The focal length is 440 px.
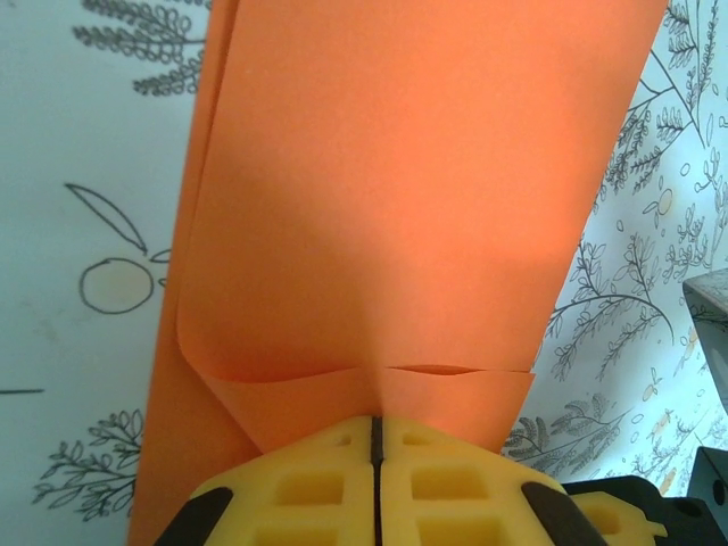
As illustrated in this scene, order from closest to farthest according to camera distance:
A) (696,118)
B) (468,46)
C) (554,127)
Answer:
(468,46) → (554,127) → (696,118)

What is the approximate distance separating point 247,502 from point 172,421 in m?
0.018

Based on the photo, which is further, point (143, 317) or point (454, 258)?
point (454, 258)

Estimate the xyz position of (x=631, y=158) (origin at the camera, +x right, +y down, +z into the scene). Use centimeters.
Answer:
(7.5, -3.3, 12.5)

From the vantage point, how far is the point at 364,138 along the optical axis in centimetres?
7.4

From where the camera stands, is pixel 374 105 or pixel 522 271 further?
pixel 522 271

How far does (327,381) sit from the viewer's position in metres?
0.084

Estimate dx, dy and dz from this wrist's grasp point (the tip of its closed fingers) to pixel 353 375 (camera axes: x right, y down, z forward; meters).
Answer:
(-0.005, -0.014, -0.007)

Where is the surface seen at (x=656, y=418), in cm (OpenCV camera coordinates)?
(13.7, 6.8, 20.8)

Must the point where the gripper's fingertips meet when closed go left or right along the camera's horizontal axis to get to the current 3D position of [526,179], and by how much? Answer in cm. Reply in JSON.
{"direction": "right", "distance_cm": 3.4}

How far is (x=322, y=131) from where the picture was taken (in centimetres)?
6.9

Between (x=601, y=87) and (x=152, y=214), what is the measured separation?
105 mm

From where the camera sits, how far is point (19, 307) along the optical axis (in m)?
0.053

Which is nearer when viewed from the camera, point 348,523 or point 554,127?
point 348,523

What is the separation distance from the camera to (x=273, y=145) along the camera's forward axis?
0.065m

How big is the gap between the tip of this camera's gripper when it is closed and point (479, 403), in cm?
3.4

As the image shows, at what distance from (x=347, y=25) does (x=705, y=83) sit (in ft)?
0.439

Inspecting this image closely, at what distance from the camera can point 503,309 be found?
4.31 inches

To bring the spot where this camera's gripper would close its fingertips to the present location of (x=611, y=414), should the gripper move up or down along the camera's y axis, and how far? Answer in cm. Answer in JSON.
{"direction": "down", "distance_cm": 2.1}

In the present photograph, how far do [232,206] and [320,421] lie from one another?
0.045 meters

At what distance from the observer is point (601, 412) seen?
16.6 centimetres

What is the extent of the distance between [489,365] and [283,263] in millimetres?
66

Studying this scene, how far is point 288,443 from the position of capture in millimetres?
83

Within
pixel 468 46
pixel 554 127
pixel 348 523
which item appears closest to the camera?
pixel 348 523

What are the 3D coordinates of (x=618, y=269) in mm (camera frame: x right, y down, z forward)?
(80, -1, 140)

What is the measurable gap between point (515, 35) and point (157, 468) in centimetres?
10.0

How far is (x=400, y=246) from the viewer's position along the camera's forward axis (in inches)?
3.33
